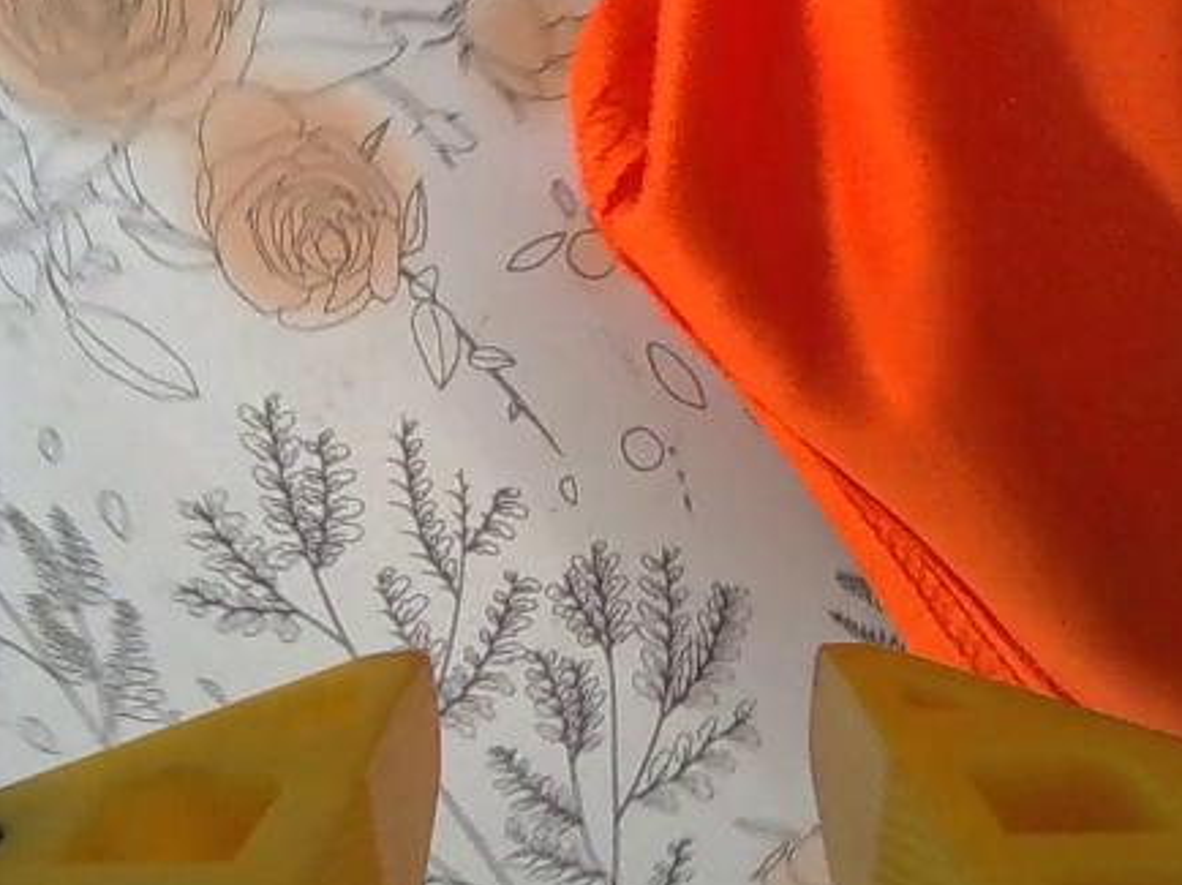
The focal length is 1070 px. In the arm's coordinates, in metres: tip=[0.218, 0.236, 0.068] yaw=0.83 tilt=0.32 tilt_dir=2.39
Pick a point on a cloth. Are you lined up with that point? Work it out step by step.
Cloth: at (1025, 102)
Spot straight below the gripper: (619, 503)
Error right in the image ≈ 0.042 m
Error up in the image ≈ 0.052 m
Image right, in the arm's axes = (cos(yaw), sin(yaw)) = (cos(0.83), sin(0.83)) = (0.675, 0.738)
Image up, in the arm's axes = (-sin(yaw), cos(yaw)) = (-0.738, 0.675)
Move = error right × image right + error up × image up = 0.042 × (0.675, 0.738) + 0.052 × (-0.738, 0.675) = (-0.010, 0.066) m
Target = tip + move = (0.218, 0.236) + (-0.010, 0.066) = (0.208, 0.302) m
Length of the move = √((-0.010)² + 0.066²) = 0.067 m
Lined up (within 0.02 m)? 0.067 ≥ 0.02, so no
